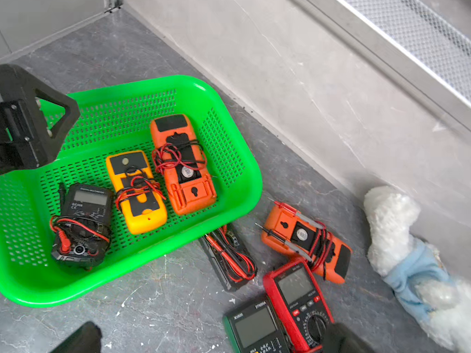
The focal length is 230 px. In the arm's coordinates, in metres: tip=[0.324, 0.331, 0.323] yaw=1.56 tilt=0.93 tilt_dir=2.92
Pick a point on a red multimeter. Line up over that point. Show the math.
Red multimeter: at (296, 297)
Going straight down, the gripper lands at: (164, 319)
Error right in the image: about 0.209 m
Error up in the image: about 0.032 m
Image right, in the arm's axes = (cos(yaw), sin(yaw)) = (cos(1.56), sin(1.56)) = (0.011, 1.000)
Image up, in the arm's axes = (-sin(yaw), cos(yaw)) = (-1.000, 0.011)
Move = error right * image right + error up * image up = 0.209 * (0.011, 1.000) + 0.032 * (-1.000, 0.011) = (-0.030, 0.209) m
New position = tip + move = (0.324, 0.331) + (-0.030, 0.209) = (0.294, 0.540) m
Distance to move = sqrt((-0.030)^2 + 0.209^2) = 0.211 m
Lined up to begin with (within 0.02 m)? 0.211 >= 0.02, so no
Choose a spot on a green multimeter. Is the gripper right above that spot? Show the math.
Green multimeter: at (257, 336)
Going straight down, the gripper lands at: (164, 319)
Error right in the image: about 0.143 m
Error up in the image: about -0.021 m
Image right, in the arm's axes = (cos(yaw), sin(yaw)) = (cos(1.56), sin(1.56)) = (0.011, 1.000)
Image up, in the arm's axes = (-sin(yaw), cos(yaw)) = (-1.000, 0.011)
Move = error right * image right + error up * image up = 0.143 * (0.011, 1.000) + (-0.021) * (-1.000, 0.011) = (0.023, 0.143) m
New position = tip + move = (0.324, 0.331) + (0.023, 0.143) = (0.347, 0.474) m
Distance to move = sqrt(0.023^2 + 0.143^2) = 0.145 m
Lined up (within 0.02 m)? 0.145 >= 0.02, so no
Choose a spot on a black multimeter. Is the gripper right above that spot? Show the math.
Black multimeter: at (84, 225)
Going straight down, the gripper lands at: (164, 319)
Error right in the image: about -0.128 m
Error up in the image: about 0.114 m
Image right, in the arm's axes = (cos(yaw), sin(yaw)) = (cos(1.56), sin(1.56)) = (0.011, 1.000)
Image up, in the arm's axes = (-sin(yaw), cos(yaw)) = (-1.000, 0.011)
Move = error right * image right + error up * image up = -0.128 * (0.011, 1.000) + 0.114 * (-1.000, 0.011) = (-0.115, -0.127) m
New position = tip + move = (0.324, 0.331) + (-0.115, -0.127) = (0.209, 0.204) m
Distance to move = sqrt((-0.115)^2 + (-0.127)^2) = 0.171 m
Lined up (within 0.02 m)? 0.171 >= 0.02, so no
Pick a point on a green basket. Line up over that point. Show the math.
Green basket: at (228, 148)
Going straight down, the gripper lands at: (164, 319)
Error right in the image: about 0.082 m
Error up in the image: about 0.264 m
Image right, in the arm's axes = (cos(yaw), sin(yaw)) = (cos(1.56), sin(1.56)) = (0.011, 1.000)
Image up, in the arm's axes = (-sin(yaw), cos(yaw)) = (-1.000, 0.011)
Move = error right * image right + error up * image up = 0.082 * (0.011, 1.000) + 0.264 * (-1.000, 0.011) = (-0.263, 0.085) m
New position = tip + move = (0.324, 0.331) + (-0.263, 0.085) = (0.061, 0.416) m
Distance to move = sqrt((-0.263)^2 + 0.085^2) = 0.276 m
Lined up to begin with (within 0.02 m)? 0.276 >= 0.02, so no
